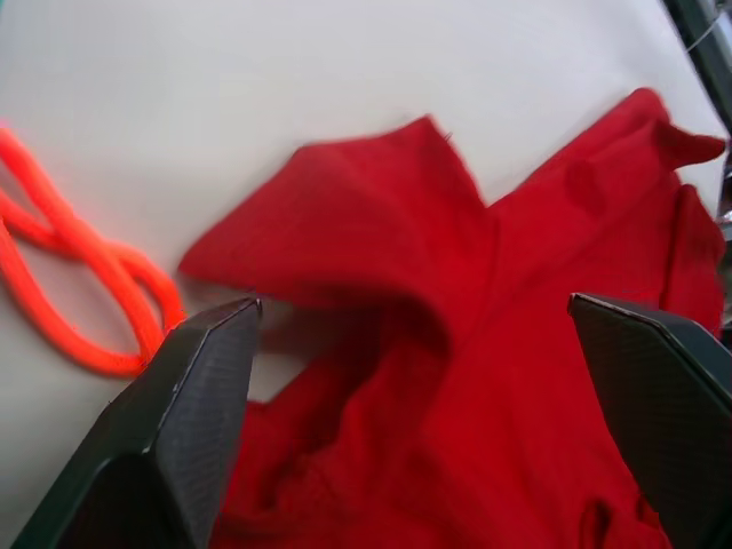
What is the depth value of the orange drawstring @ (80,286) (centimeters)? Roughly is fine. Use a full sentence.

In camera coordinates, the orange drawstring @ (80,286) has a depth of 10 centimeters.

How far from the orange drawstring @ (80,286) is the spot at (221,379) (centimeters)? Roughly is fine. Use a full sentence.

The distance separating the spot at (221,379) and the orange drawstring @ (80,286) is roughly 5 centimeters.

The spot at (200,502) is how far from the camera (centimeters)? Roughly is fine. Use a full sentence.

The distance from the camera to the spot at (200,502) is 6 centimeters.

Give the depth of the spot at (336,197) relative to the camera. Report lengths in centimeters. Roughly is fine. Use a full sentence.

Seen from the camera, the spot at (336,197) lies at a depth of 12 centimeters.

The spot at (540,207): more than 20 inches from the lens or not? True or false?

False

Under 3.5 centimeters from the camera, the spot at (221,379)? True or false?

False

